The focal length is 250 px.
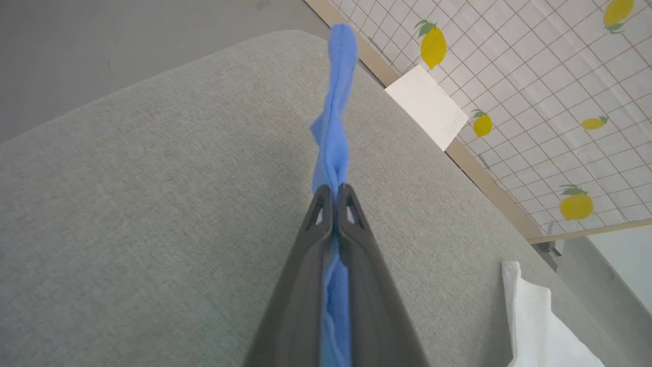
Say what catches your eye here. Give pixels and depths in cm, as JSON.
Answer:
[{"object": "lemon-patterned tiled wall", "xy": [535, 76], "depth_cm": 58.4}]

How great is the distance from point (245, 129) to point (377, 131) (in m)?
0.146

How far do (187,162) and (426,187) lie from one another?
240mm

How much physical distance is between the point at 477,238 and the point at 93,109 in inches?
15.18

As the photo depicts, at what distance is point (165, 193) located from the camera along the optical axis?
7.34 inches

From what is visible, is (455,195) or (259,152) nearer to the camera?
(259,152)

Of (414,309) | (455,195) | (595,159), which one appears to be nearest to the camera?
(414,309)

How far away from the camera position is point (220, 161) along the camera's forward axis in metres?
0.212

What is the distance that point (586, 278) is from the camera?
901 millimetres

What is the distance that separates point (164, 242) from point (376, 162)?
0.202 metres

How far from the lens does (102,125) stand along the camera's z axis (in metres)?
0.190

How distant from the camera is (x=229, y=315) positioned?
0.553ft

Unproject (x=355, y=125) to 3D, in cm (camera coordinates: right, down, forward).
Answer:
(3.4, -5.5, 28.0)

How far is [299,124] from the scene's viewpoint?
256 mm

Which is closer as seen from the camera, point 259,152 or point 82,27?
point 259,152

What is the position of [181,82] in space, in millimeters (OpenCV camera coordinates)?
(-133, -85, 231)

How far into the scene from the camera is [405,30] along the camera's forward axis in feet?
2.394

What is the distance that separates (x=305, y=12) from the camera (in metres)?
0.912
